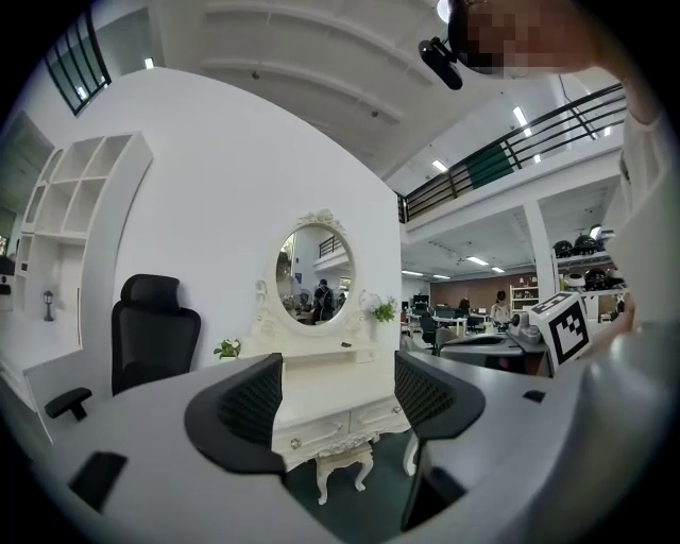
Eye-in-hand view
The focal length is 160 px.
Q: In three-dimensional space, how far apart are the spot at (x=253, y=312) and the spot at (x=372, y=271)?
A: 76.5cm
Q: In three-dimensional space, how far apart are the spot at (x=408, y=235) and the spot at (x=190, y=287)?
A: 365.1cm
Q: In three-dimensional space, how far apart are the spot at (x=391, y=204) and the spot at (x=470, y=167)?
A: 267.3cm
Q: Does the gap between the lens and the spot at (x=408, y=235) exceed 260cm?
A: Yes
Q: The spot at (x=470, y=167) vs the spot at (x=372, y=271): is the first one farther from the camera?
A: Yes
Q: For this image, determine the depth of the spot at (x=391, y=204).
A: 130.6cm
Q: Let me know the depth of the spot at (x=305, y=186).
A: 94.6cm
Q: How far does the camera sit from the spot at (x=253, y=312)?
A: 75.2cm
